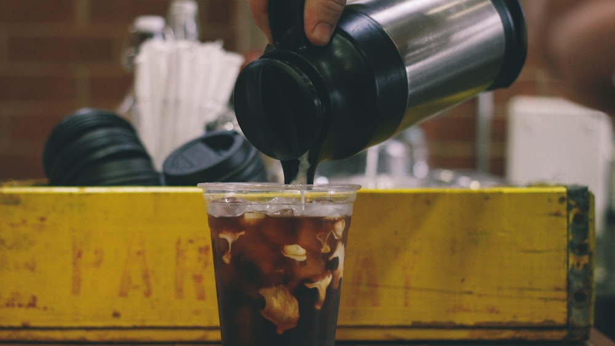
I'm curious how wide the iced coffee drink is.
About 8.8 cm
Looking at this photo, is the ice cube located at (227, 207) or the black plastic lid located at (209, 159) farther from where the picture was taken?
The black plastic lid
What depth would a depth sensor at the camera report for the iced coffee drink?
About 57.3 cm
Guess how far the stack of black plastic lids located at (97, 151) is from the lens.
About 73.6 cm
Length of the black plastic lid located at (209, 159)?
About 7.9 cm
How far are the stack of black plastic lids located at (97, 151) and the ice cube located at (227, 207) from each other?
About 20.7 cm
